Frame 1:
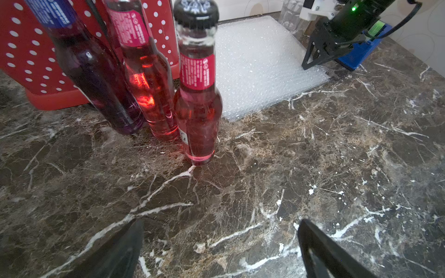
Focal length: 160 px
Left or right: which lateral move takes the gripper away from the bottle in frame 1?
Right
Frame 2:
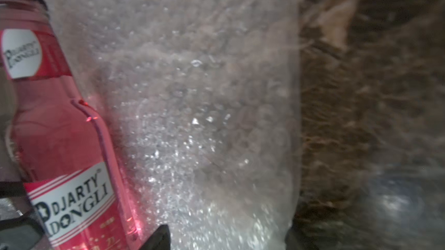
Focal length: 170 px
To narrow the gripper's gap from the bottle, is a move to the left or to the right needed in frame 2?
Left
